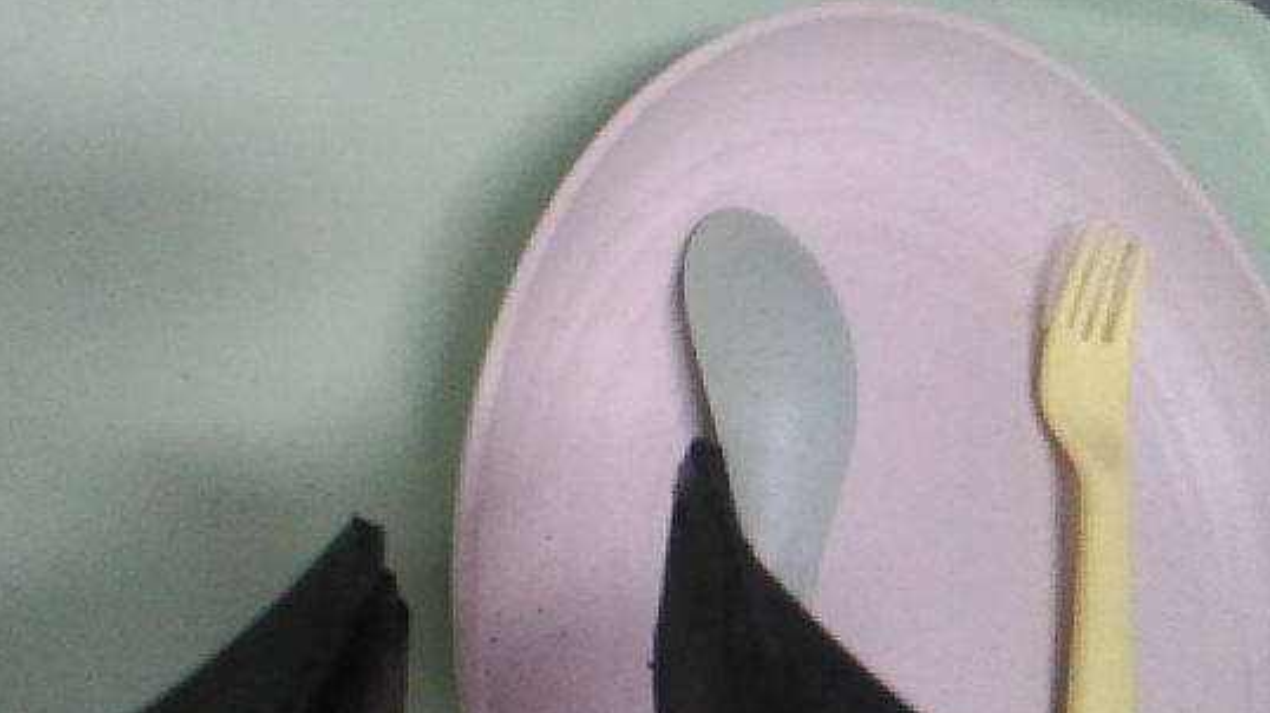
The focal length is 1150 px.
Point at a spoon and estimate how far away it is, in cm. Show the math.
Position in the image: (770, 331)
Opposite edges: (735, 208), (825, 544)
Size in pixels = √((825 − 735)² + (544 − 208)²) = 348 px
Real size ≈ 6.3 cm
Depth = focal length × real size ÷ size in pixels = 1150 × 6.3 ÷ 348 = 20.8 cm
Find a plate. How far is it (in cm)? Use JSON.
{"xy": [931, 154], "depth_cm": 24.6}
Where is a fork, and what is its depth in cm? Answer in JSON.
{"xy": [1089, 336], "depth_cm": 26.2}
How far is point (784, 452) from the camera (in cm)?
20.2
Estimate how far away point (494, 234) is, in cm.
20.1
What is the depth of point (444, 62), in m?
0.203
